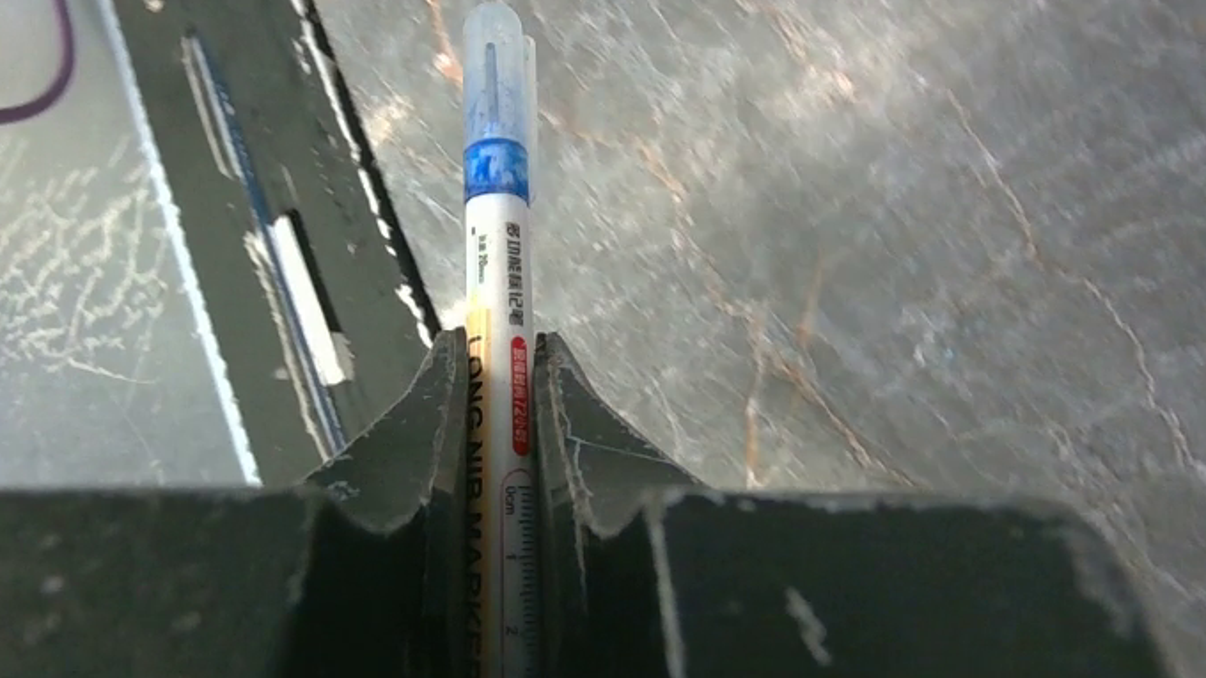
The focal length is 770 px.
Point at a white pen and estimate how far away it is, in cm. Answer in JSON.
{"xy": [501, 529], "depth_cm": 11.2}
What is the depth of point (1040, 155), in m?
0.15
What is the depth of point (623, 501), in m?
0.07
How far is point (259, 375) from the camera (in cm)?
31.2
